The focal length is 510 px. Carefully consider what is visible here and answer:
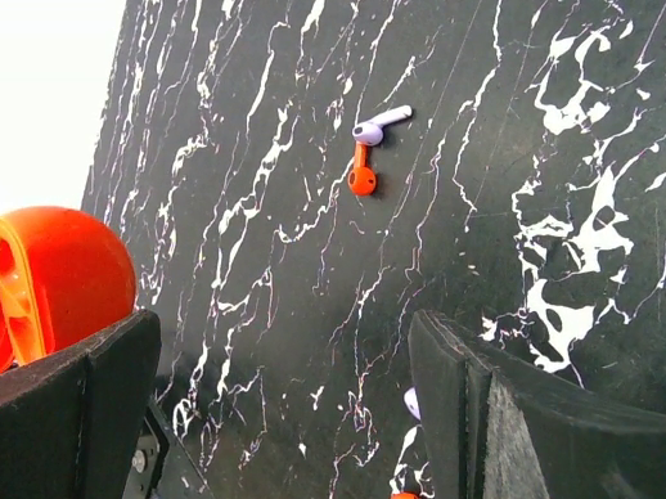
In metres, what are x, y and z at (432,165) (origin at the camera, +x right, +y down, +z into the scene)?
(0.049, -0.041, 0.253)

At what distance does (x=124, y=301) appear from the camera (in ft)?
0.456

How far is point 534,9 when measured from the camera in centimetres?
22.2

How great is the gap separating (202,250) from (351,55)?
197 millimetres

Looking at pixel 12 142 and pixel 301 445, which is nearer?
pixel 301 445

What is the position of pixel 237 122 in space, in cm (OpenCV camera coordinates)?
(-7.4, -9.8, 39.0)

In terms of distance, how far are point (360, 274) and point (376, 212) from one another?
3.5cm

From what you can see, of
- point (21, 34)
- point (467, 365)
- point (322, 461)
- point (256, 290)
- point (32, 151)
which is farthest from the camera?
point (32, 151)

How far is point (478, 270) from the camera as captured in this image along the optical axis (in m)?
0.229

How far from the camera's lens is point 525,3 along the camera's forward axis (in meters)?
0.226

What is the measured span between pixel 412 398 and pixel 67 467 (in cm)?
18.6

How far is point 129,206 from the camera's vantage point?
536 mm

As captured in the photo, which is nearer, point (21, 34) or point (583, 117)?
point (583, 117)

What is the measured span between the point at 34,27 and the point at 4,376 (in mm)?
631

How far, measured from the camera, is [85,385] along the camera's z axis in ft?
0.302

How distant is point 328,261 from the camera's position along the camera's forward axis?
0.300 m

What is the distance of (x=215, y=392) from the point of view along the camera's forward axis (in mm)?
378

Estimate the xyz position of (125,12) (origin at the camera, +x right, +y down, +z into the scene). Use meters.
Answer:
(-0.250, -0.285, 0.600)

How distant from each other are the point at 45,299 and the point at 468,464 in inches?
4.00

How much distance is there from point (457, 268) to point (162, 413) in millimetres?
320

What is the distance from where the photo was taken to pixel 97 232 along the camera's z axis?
0.132m

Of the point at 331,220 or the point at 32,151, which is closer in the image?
the point at 331,220

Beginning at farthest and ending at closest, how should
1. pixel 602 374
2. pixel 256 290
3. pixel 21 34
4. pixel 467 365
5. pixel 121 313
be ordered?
pixel 21 34 > pixel 256 290 > pixel 602 374 > pixel 121 313 > pixel 467 365
